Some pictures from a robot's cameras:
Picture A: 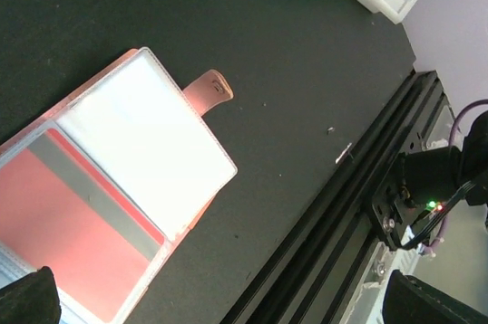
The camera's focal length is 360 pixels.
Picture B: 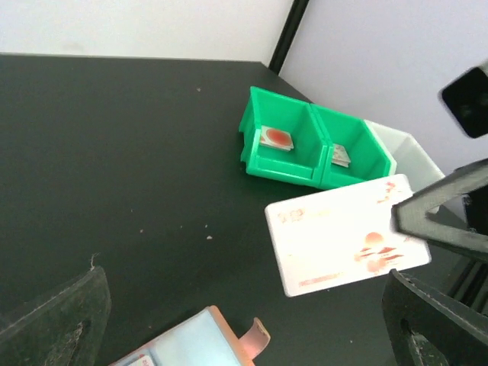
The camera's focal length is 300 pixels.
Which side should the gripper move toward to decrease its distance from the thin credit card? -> right
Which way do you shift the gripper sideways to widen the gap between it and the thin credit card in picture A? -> right
